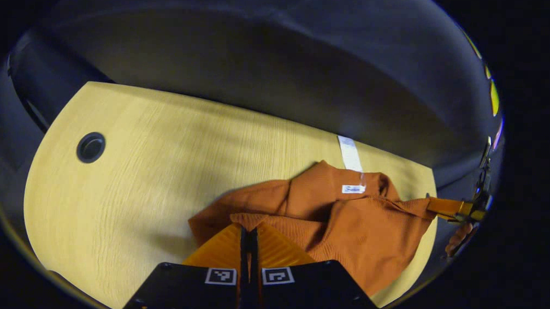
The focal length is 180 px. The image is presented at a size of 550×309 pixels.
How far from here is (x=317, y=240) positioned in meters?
0.17

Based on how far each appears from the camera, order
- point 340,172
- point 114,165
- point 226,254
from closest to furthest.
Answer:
point 226,254
point 114,165
point 340,172

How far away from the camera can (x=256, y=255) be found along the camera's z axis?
0.09 metres

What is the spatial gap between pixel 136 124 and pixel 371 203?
1.147ft

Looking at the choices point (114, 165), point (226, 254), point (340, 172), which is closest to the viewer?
point (226, 254)

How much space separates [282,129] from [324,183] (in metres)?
0.10

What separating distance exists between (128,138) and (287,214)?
22.1cm

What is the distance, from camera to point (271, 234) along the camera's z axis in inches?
4.45

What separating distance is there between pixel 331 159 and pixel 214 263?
22.1 centimetres

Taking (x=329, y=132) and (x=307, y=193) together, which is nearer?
(x=307, y=193)

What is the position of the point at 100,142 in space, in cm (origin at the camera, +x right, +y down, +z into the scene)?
(-22.1, -1.4, 13.8)

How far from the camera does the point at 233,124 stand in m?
0.22

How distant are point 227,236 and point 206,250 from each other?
0.02m

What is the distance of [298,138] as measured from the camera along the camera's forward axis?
247 millimetres

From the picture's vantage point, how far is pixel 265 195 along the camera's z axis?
188mm

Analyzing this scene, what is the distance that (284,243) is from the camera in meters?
0.10

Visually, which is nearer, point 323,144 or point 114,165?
point 114,165

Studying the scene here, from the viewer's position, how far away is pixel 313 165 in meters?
0.23

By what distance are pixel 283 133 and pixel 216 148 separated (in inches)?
3.72

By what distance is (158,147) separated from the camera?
6.91 inches

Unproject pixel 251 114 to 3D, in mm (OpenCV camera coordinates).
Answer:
(-32, -64, 238)

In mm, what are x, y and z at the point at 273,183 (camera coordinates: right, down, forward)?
(-1, 38, 200)

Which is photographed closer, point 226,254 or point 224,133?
point 226,254
